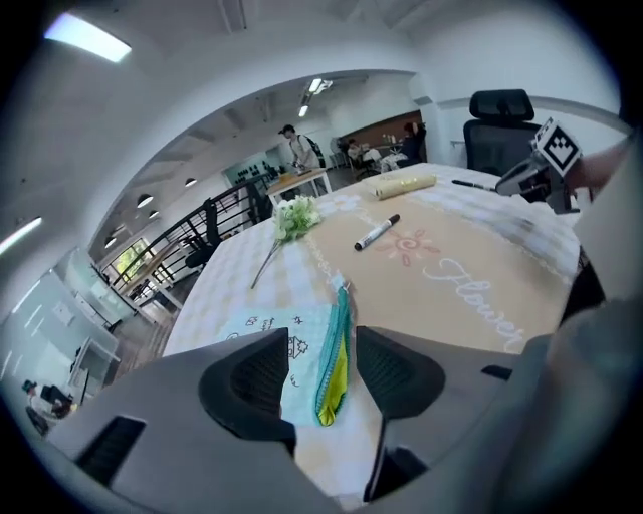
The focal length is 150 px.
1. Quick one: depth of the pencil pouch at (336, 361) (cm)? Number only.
14.3
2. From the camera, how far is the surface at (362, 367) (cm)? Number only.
8.1
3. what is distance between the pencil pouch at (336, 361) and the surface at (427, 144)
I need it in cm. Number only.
412.9
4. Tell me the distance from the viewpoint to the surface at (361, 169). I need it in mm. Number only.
3813
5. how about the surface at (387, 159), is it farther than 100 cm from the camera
yes
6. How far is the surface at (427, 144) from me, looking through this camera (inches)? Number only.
95.8
